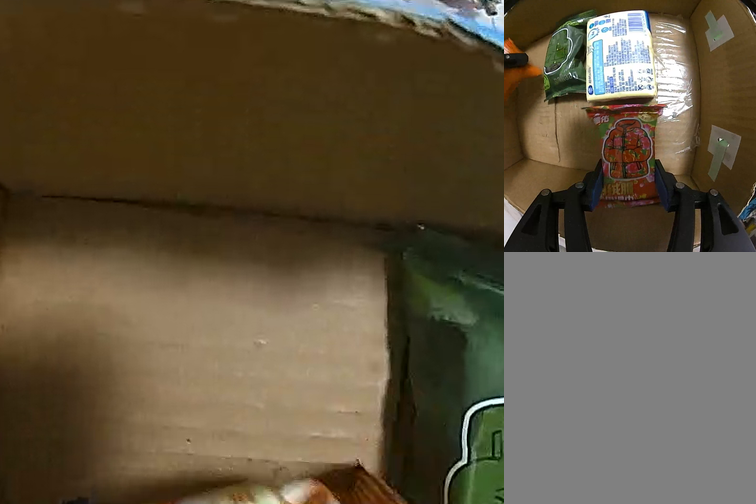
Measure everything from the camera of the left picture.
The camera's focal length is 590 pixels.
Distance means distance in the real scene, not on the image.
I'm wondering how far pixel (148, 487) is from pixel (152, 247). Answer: 6.1 centimeters.
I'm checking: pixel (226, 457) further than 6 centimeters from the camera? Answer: Yes.
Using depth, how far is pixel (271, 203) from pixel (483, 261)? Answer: 5.5 centimeters.
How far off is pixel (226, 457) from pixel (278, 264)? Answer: 5.1 centimeters.
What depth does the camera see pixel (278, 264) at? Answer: 15.0 centimeters.
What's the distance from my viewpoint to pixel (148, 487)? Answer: 13.9 centimeters.
